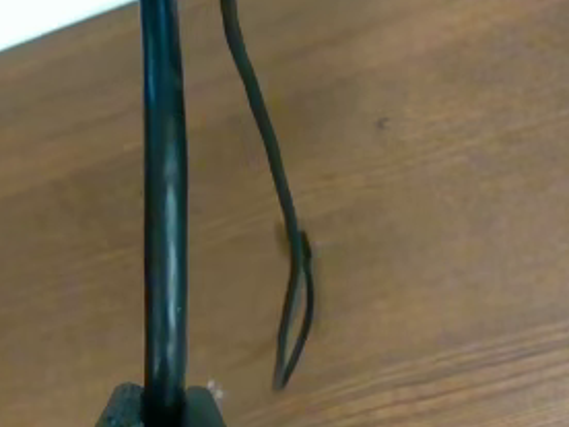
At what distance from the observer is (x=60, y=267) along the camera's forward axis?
0.540 metres

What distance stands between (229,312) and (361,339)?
0.100m

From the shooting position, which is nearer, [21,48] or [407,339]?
[407,339]

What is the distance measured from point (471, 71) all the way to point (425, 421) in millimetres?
280

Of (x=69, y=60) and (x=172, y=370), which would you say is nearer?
(x=172, y=370)

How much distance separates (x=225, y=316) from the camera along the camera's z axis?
52.2cm

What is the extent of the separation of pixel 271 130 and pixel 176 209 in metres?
0.480

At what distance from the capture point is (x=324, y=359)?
20.01 inches

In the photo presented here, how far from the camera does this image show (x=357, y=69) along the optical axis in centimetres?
58.2

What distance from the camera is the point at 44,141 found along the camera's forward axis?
57.8 centimetres

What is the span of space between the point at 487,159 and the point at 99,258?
1.043 ft

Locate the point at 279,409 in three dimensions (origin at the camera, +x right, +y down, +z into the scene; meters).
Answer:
(-0.006, 0.142, 0.499)

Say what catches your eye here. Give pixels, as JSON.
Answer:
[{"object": "thinner strand", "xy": [295, 298]}, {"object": "held cable", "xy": [168, 184]}]

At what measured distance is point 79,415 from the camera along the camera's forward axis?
503 millimetres

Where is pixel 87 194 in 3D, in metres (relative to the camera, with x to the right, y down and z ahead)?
(-0.170, -0.016, 0.560)

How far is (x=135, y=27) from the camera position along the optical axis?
1.999 feet

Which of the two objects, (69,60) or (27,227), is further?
(69,60)

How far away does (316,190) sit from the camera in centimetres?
55.0
